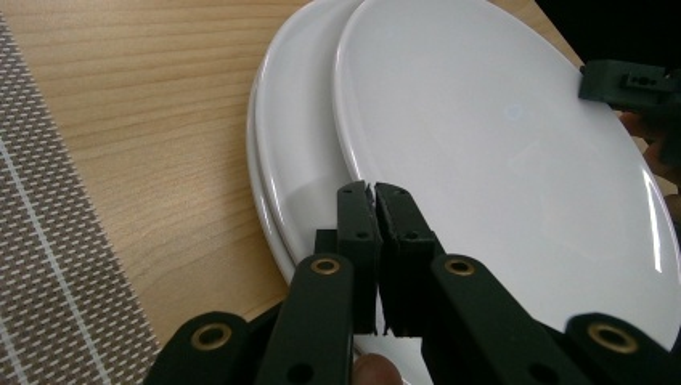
**please estimate depth for the top plate @ (x=498, y=161)
Tell me briefly.**
About 184 millimeters from the camera.

**Give the depth of pixel (x=224, y=82) relative to the camera. Answer in a sentence.**
The depth is 138 millimeters.

**Distance of pixel (x=598, y=101) from the lens? Tell me briefly.**
Close to 213 millimeters.

**Identify whichever of pixel (x=151, y=101) and pixel (x=90, y=302) lies farther from the camera. Answer in a sentence.**
That would be pixel (x=151, y=101).

